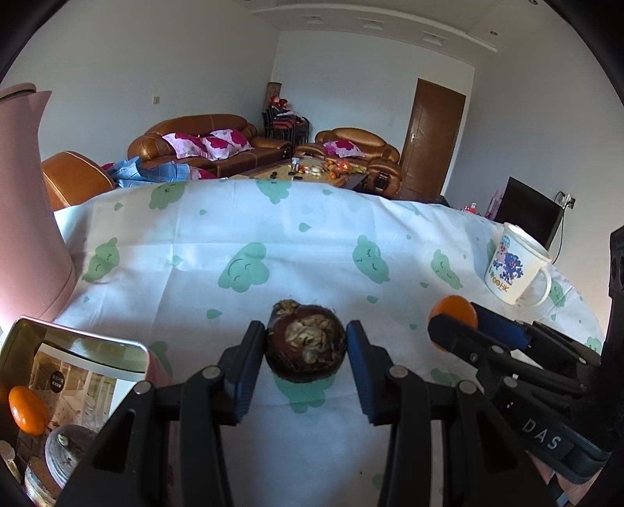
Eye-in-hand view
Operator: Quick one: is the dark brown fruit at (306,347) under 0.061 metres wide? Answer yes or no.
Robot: Yes.
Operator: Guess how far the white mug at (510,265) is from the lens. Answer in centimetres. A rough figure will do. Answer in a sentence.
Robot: In camera coordinates, the white mug at (510,265) has a depth of 24 centimetres.
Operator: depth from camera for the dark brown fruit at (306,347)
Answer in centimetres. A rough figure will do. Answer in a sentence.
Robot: The dark brown fruit at (306,347) is at a depth of 10 centimetres.
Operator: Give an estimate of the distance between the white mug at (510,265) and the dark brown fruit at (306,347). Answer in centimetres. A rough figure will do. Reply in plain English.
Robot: Straight-line distance, the white mug at (510,265) to the dark brown fruit at (306,347): 32 centimetres.
